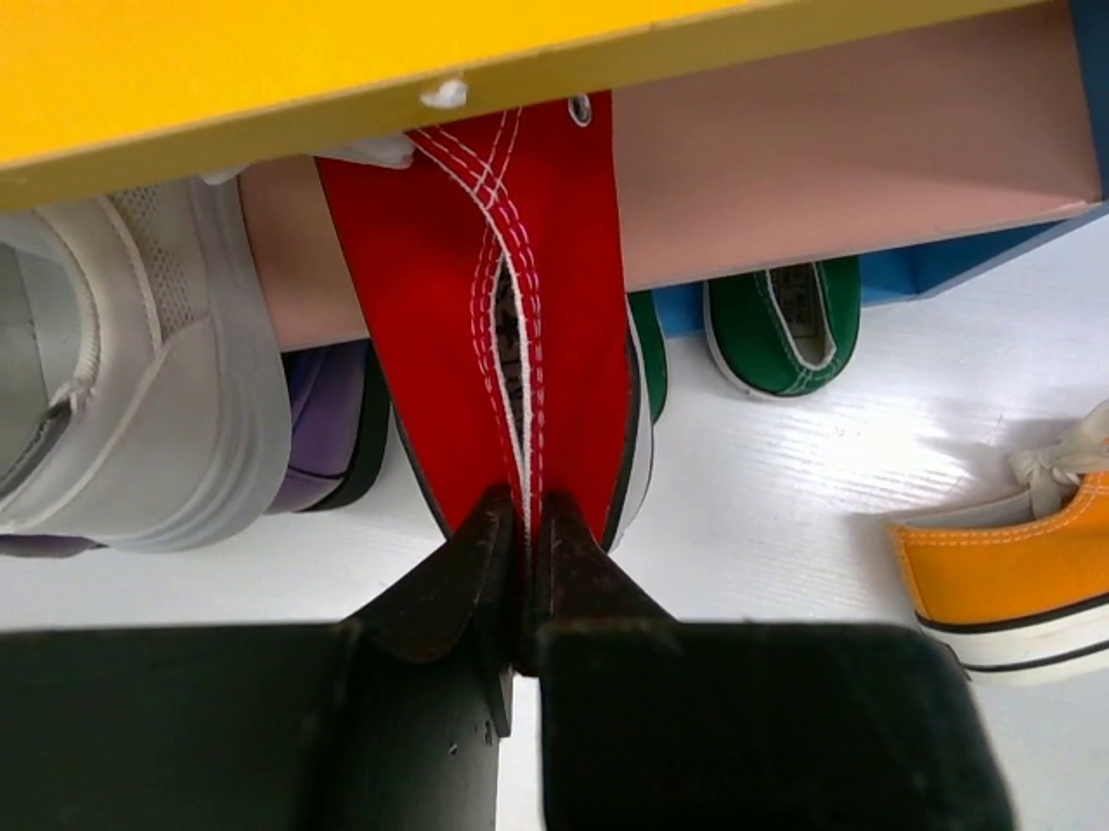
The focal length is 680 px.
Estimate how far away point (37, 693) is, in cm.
3.2
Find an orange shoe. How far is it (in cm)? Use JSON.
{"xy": [1007, 579], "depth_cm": 27.4}
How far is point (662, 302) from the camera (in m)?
0.339
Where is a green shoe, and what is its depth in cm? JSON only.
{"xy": [780, 324], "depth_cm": 26.3}
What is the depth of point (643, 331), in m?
0.294
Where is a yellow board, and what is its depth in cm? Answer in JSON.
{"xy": [125, 90], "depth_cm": 8.4}
